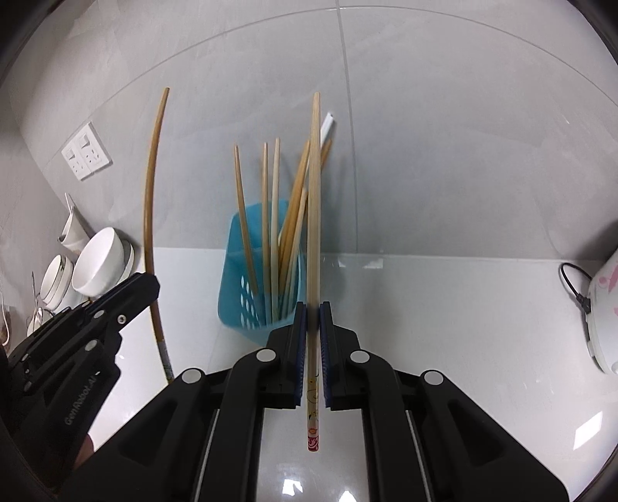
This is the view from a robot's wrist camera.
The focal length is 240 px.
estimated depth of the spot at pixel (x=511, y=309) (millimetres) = 267
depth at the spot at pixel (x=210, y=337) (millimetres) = 322
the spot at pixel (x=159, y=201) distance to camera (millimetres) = 334
